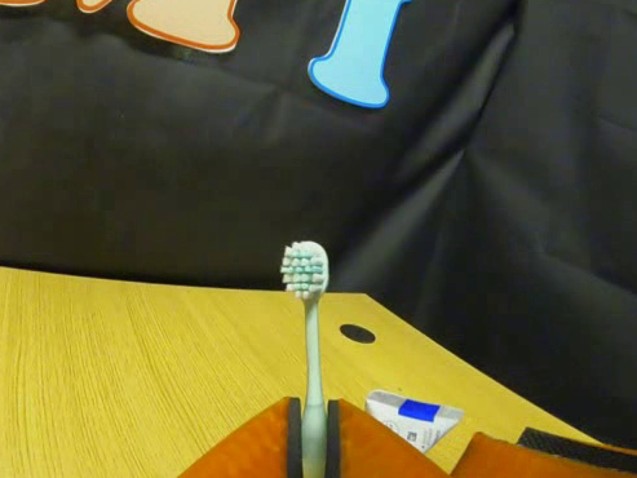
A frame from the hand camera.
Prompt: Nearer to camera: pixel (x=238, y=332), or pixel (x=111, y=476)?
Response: Pixel (x=111, y=476).

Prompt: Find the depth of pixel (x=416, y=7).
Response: About 0.602 meters.

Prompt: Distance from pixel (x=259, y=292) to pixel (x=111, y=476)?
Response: About 0.417 meters.

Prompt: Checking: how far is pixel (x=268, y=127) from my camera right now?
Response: About 0.545 meters.

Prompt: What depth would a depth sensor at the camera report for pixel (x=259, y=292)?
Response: About 0.600 meters.

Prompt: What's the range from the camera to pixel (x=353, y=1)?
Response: About 0.533 meters.

